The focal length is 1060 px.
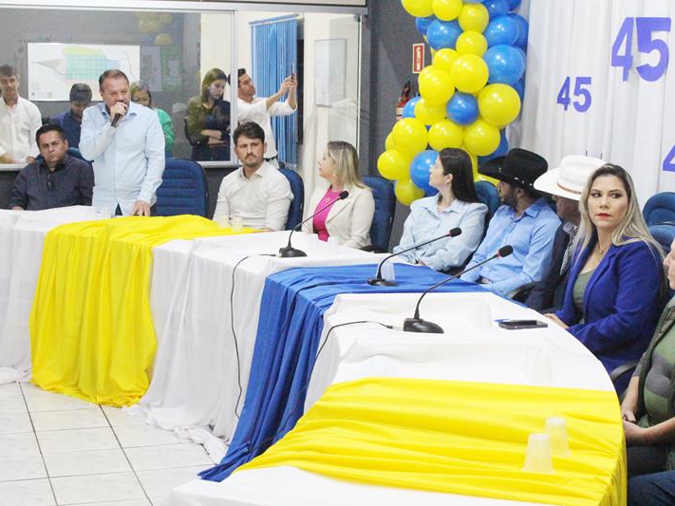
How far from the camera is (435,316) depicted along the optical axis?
3.28 m

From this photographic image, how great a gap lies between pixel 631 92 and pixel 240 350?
6.95 ft

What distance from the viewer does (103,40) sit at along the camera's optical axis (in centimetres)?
733

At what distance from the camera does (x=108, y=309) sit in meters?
4.80

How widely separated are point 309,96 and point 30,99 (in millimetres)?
1999

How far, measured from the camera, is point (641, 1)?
462 cm

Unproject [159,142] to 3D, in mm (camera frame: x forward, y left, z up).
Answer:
(6028, 1010, 627)

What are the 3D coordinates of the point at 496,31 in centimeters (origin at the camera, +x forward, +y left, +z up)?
(535, -80, 112)

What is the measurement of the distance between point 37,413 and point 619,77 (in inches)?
119

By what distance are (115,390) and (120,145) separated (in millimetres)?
1697

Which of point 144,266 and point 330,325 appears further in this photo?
point 144,266

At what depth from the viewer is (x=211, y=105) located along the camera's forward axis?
7.58m

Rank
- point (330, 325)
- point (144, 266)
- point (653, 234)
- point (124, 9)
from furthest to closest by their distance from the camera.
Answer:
1. point (124, 9)
2. point (144, 266)
3. point (653, 234)
4. point (330, 325)

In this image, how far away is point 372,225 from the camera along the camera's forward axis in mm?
5609

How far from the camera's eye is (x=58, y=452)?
4180 millimetres

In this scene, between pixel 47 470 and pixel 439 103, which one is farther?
pixel 439 103

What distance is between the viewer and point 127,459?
162 inches

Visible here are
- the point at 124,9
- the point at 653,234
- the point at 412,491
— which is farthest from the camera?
the point at 124,9

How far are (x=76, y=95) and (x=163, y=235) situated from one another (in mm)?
2851

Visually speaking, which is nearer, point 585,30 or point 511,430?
point 511,430

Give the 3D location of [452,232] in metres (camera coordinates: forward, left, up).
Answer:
(3.53, -0.38, 0.07)

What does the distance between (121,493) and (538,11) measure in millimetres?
3331

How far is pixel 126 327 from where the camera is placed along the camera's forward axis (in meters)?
4.70
